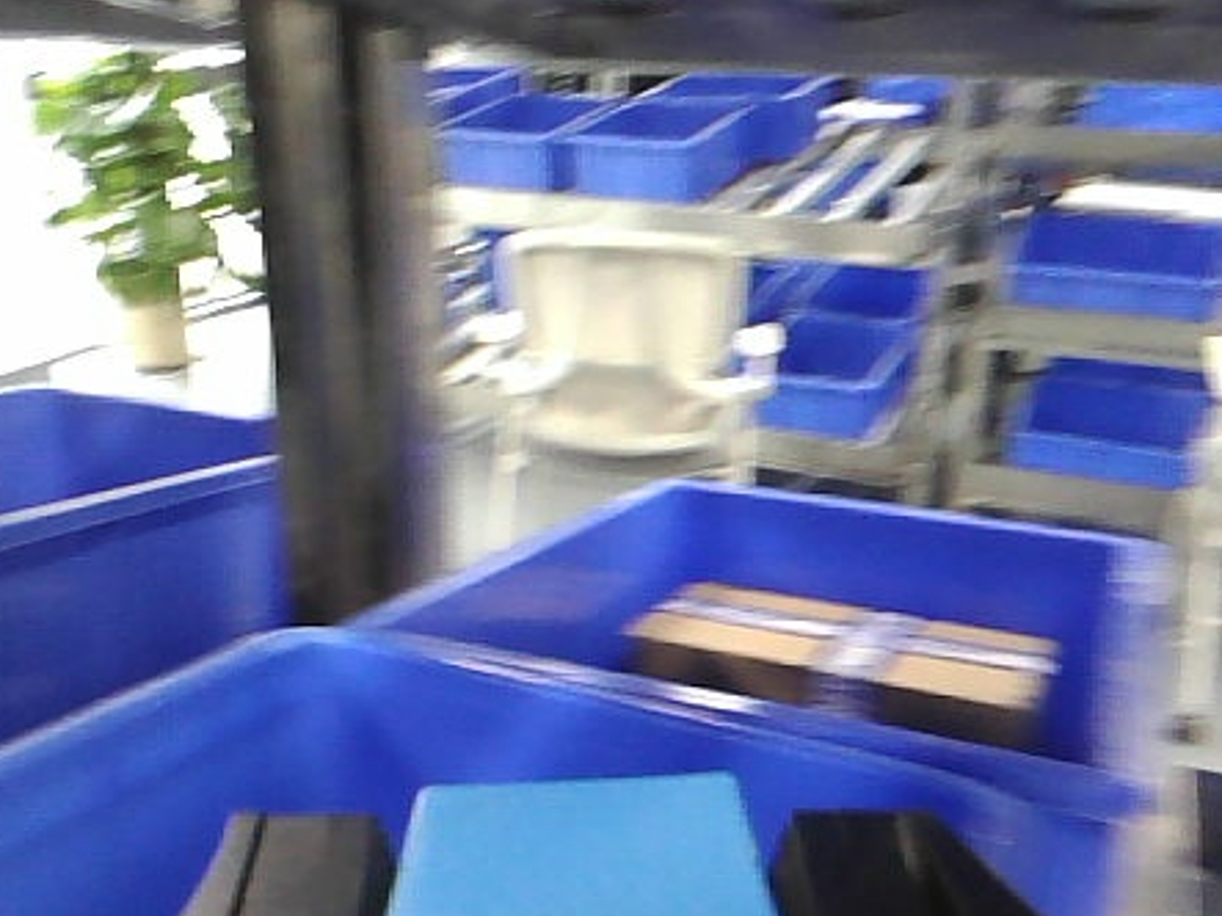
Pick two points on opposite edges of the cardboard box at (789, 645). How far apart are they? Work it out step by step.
True span ≈ 26.2 cm
Edges: (641, 616), (1044, 696)
Span in pixels = √((1044 − 641)² + (696 − 616)²) = 411 px
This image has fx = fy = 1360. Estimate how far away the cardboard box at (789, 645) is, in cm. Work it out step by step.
Depth = focal length × true span / span in pixels = 1360 × 26.2 / 411 = 86.7 cm
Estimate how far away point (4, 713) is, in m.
0.777
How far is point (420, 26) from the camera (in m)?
0.803
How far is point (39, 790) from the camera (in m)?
0.471
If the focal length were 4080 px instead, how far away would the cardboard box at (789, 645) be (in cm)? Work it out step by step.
Depth = focal length × true span / span in pixels = 4080 × 26.2 / 411 = 260.1 cm
